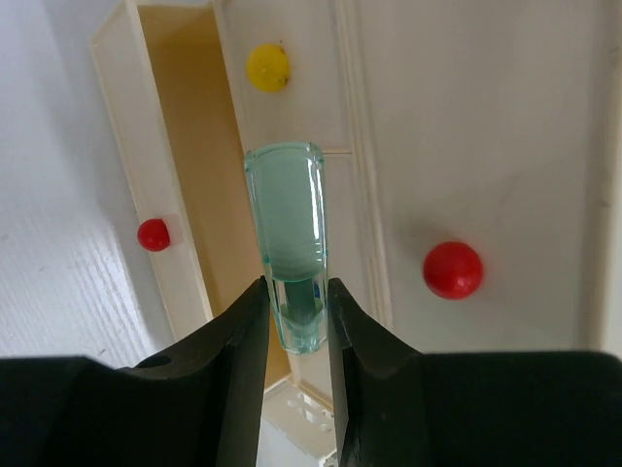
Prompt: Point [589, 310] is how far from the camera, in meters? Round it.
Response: Point [589, 310] sits about 0.10 meters away.

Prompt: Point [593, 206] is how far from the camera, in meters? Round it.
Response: Point [593, 206] sits about 0.09 meters away.

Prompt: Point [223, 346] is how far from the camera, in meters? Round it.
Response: Point [223, 346] sits about 0.08 meters away.

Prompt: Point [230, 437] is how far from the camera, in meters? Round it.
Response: Point [230, 437] sits about 0.07 meters away.

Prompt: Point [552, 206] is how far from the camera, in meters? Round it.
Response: Point [552, 206] sits about 0.10 meters away.

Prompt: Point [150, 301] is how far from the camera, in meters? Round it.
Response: Point [150, 301] sits about 0.26 meters away.

